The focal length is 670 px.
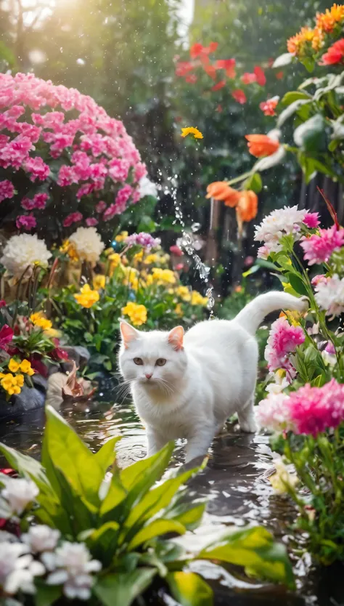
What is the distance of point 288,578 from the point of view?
1.38 meters

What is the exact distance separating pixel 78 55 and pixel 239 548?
5138 millimetres

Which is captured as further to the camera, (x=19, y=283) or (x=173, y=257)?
(x=173, y=257)

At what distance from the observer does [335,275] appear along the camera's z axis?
5.33 ft

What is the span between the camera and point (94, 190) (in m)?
3.77

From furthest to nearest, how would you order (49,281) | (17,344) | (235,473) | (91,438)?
(49,281) → (17,344) → (91,438) → (235,473)

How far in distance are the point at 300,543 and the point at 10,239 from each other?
2316 mm

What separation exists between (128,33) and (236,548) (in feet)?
17.1

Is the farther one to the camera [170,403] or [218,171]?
[218,171]

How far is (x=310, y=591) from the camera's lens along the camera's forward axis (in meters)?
1.46

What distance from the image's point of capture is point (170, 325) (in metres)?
4.75

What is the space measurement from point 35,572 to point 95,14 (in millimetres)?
5461

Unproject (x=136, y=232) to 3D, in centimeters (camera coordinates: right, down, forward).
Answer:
(-26, -53, 504)

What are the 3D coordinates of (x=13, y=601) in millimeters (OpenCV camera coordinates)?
(-280, 527, 1187)

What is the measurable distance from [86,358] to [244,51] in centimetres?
312

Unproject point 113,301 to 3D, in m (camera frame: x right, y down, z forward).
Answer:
(-0.38, -0.01, 4.32)

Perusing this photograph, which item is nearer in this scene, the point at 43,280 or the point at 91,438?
the point at 91,438

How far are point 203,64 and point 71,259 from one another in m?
2.34

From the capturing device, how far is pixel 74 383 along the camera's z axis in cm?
366

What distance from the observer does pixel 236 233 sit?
605cm

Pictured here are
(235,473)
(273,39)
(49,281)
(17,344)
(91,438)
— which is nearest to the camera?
(235,473)

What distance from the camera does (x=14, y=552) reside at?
120 cm

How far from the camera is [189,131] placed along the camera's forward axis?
4156 mm
